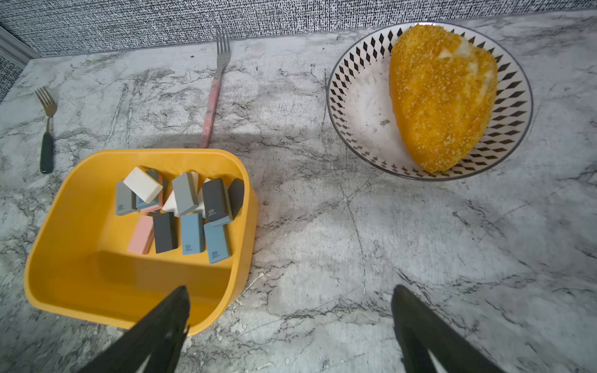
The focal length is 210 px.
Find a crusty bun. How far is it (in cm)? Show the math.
Position in the image: (442, 71)
Opposite edges: (436, 171), (447, 31)
Apparent size = sqrt((447 - 436)^2 + (171 - 31)^2) = 140 px
Real size ≈ 13.5 cm
Depth = focal length * real size / apparent size = 210 * 13.5 / 140 = 20.2 cm
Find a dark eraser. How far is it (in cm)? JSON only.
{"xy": [164, 223], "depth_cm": 26.4}
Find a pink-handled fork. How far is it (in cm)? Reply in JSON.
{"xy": [222, 43], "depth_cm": 39.2}
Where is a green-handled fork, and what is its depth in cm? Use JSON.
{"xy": [46, 158], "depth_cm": 36.5}
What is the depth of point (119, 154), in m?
0.261
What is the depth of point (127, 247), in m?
0.270
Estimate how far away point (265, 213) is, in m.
0.263
